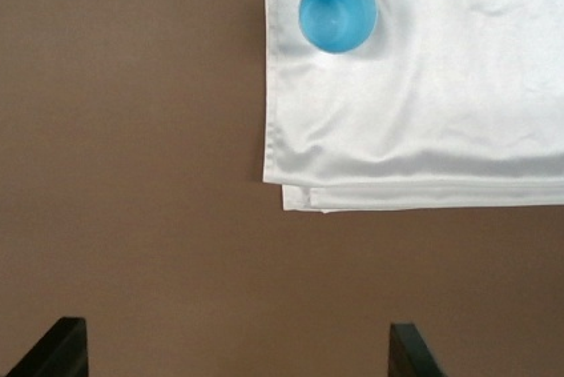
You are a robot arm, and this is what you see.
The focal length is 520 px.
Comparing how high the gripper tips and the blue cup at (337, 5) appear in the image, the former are lower.
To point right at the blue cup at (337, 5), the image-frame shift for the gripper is up.
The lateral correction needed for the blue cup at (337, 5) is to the right.
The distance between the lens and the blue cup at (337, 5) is 48.1 centimeters.
